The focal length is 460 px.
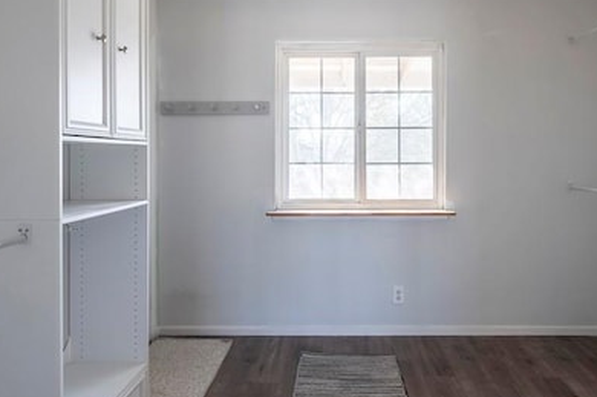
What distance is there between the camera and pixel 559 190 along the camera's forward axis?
9.92 ft

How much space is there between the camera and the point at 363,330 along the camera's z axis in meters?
3.29

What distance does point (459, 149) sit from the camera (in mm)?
3101

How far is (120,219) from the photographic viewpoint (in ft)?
7.56

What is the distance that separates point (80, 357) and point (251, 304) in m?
1.19

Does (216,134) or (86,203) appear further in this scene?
(216,134)

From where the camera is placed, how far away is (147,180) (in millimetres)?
2327

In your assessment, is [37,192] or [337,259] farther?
[337,259]

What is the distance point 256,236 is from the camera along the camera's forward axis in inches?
132

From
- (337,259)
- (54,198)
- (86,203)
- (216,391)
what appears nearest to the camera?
(54,198)

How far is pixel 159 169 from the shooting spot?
3.44 metres

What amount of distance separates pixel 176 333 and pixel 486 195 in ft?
7.84

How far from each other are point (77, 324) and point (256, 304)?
1.23 m

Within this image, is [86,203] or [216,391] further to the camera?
[216,391]

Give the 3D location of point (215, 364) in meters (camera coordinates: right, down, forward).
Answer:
(-0.48, 0.98, 2.98)

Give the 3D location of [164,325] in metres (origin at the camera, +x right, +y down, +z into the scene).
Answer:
(-0.91, 0.88, 3.53)

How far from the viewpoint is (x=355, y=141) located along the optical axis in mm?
3283

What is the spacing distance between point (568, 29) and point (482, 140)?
1003 millimetres

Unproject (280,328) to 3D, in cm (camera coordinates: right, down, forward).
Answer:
(-10, 90, 338)

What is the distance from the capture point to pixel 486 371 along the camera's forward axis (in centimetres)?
266

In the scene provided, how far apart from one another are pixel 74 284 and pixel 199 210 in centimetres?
112

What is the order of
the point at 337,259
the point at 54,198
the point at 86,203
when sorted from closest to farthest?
the point at 54,198 → the point at 86,203 → the point at 337,259

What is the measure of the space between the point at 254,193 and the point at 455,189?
142 cm
